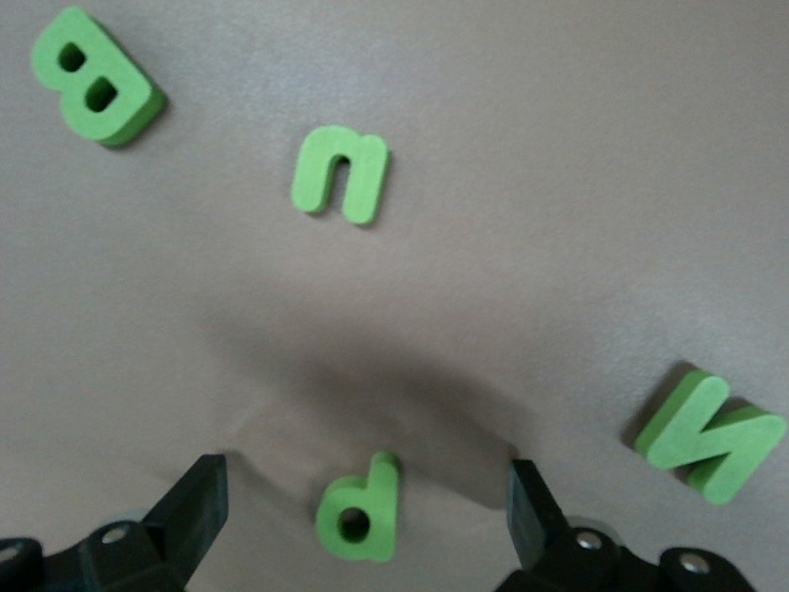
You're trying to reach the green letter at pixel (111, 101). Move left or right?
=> Left.
